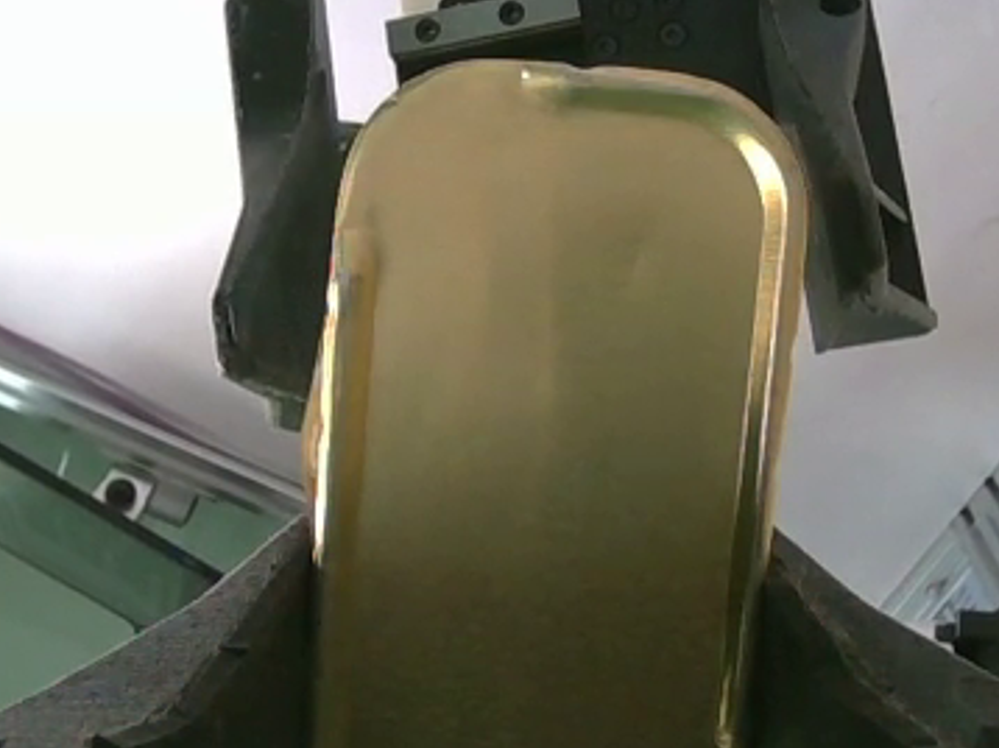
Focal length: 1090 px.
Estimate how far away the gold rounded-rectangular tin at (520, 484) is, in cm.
12.2
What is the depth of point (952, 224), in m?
0.74
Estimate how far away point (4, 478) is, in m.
0.71
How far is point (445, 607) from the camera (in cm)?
12.1
